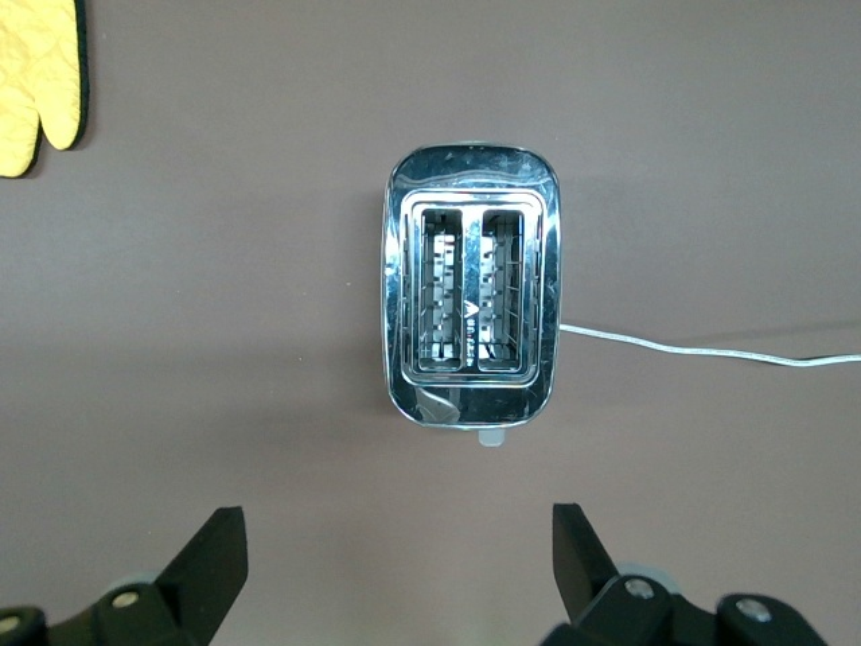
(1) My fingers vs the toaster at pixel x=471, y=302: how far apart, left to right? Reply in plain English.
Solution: Best guess: 4.6 centimeters right.
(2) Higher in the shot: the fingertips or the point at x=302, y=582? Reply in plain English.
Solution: In the shot, the fingertips appear higher than the point at x=302, y=582.
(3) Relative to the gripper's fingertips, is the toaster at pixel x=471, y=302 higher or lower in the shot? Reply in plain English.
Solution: The toaster at pixel x=471, y=302 is higher in the shot.
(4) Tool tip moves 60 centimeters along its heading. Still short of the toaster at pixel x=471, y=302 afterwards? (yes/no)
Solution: No
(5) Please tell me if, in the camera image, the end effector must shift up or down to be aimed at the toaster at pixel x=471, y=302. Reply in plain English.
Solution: Camera frame says up.
